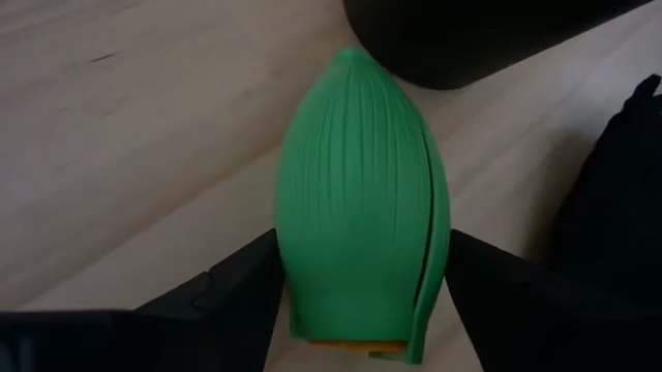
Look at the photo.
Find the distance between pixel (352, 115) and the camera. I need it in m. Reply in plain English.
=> Relative to the camera, pixel (352, 115) sits at a depth of 0.085 m.
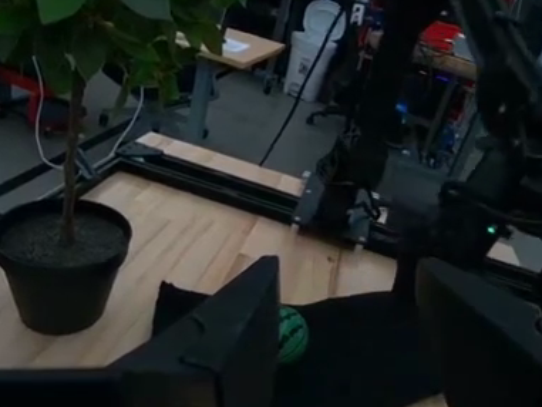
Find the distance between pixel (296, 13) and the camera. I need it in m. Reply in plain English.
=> Relative to the camera, pixel (296, 13) sits at a depth of 4.838 m.
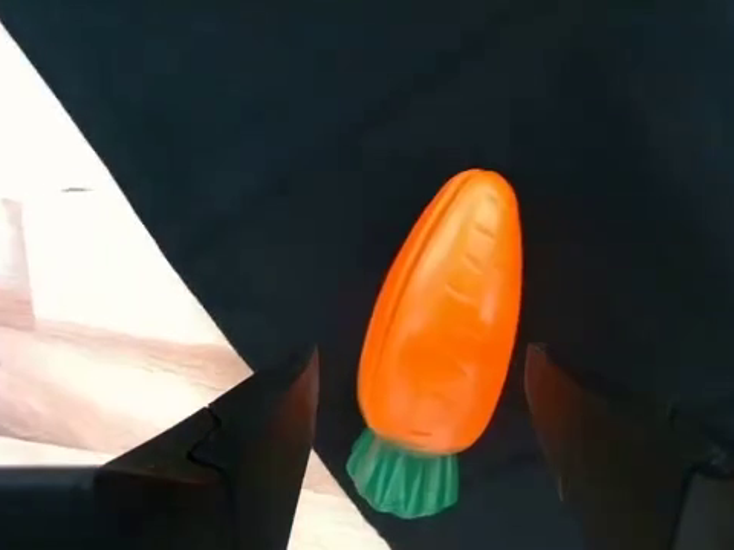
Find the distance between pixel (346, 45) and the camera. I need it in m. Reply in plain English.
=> Relative to the camera, pixel (346, 45) sits at a depth of 0.125 m.
